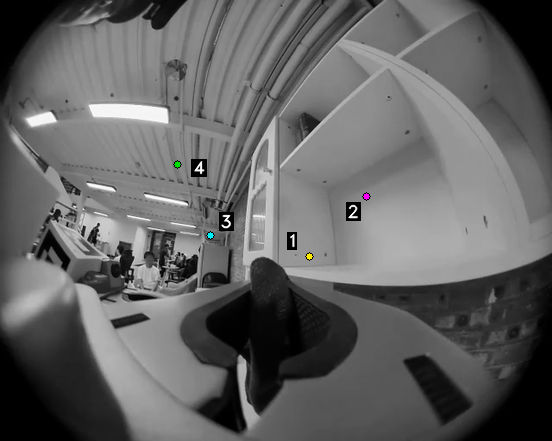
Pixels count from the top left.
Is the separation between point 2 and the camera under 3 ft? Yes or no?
yes
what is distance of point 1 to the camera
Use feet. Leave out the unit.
1.3
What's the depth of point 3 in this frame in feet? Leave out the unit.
10.7
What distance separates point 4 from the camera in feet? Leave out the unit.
6.9
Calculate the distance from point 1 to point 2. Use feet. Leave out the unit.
0.9
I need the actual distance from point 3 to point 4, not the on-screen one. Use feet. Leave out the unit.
6.3
